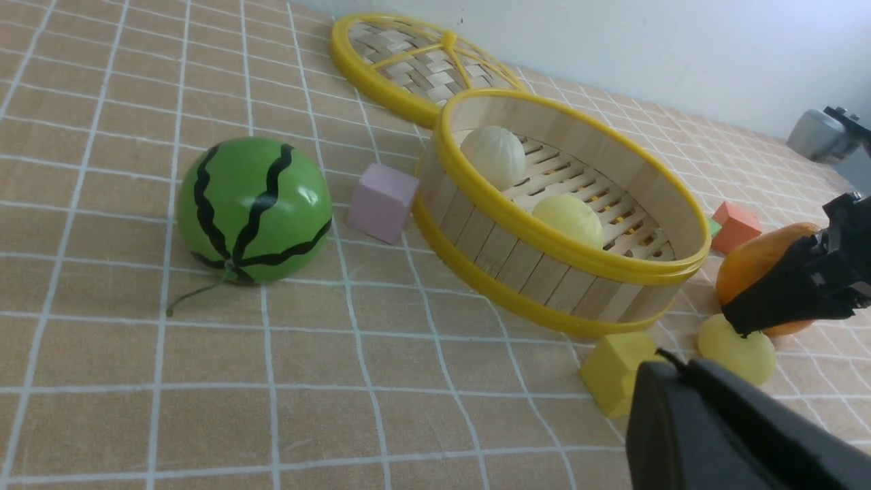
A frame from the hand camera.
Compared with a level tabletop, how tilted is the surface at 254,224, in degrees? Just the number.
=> 62
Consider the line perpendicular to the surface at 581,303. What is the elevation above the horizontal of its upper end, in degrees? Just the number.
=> 0
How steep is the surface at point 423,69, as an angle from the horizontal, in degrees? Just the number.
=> 12
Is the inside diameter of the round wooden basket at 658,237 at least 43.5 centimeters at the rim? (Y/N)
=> N
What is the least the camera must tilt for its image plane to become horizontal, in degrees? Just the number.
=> 56
